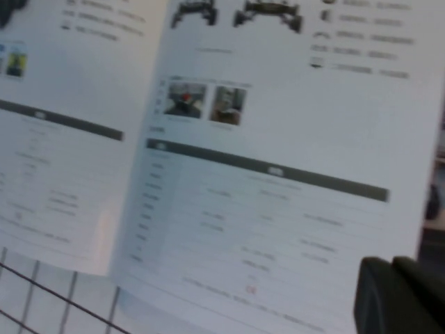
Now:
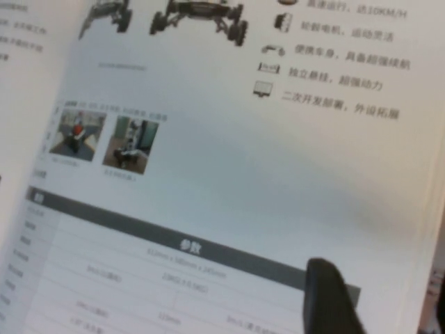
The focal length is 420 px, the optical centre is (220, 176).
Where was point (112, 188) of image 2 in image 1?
[217, 137]
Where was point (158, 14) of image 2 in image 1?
[238, 12]
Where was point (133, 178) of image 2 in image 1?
[233, 128]
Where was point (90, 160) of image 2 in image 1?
[199, 117]
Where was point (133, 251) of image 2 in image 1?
[237, 175]
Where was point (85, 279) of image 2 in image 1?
[206, 196]
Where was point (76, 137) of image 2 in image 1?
[185, 102]
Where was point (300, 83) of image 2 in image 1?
[342, 57]
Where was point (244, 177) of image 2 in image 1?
[308, 122]
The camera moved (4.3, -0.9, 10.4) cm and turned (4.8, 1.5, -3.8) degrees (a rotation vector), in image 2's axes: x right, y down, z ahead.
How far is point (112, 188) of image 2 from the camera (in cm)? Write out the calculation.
Same point in image 1: (217, 137)
Lens distortion: small
Without the rotation = (217, 137) rotated by (-4.8, -1.5, 3.8) degrees = (207, 172)
Parallax in x = 207 - 112 = 95 px
Pixels from centre = 207 - 220 = -13 px
Depth = (focal length * move right - pixels from centre * move ahead) / parallax = (420 * 4.3 - (-13) * 10.4) / 95 = (1806 - (-135.2)) / 95 = 1941.2 / 95 = 20.4 cm
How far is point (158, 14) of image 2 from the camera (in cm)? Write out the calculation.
Same point in image 1: (238, 12)
Lens distortion: small
Without the rotation = (238, 12) rotated by (-4.8, -1.5, 3.8) degrees = (236, 53)
Parallax in x = 236 - 158 = 78 px
Pixels from centre = 236 - 220 = 16 px
Depth = (focal length * move right - pixels from centre * move ahead) / parallax = (420 * 4.3 - 16 * 10.4) / 78 = (1806 - 166.4) / 78 = 1639.6 / 78 = 21.0 cm
